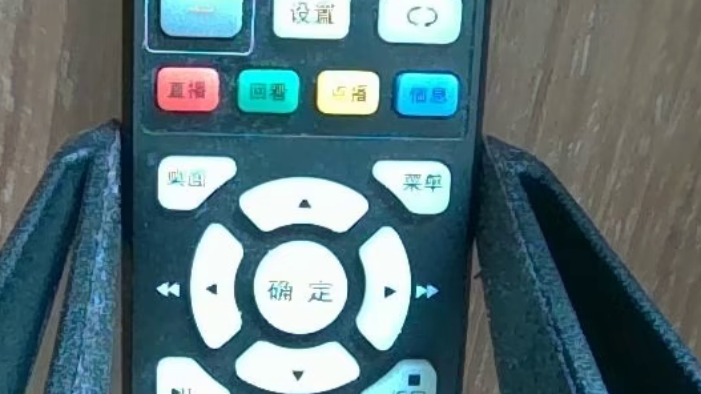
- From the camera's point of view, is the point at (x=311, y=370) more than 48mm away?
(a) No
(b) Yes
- (b) Yes
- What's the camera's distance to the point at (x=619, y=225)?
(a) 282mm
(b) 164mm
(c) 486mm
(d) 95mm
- (b) 164mm
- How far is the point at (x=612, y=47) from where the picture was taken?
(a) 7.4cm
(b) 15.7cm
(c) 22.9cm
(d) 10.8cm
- (b) 15.7cm
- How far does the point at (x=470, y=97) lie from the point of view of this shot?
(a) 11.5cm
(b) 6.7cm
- (a) 11.5cm
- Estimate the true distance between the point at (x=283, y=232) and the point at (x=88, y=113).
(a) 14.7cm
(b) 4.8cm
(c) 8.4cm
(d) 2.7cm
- (b) 4.8cm
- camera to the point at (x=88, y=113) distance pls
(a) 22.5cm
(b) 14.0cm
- (b) 14.0cm
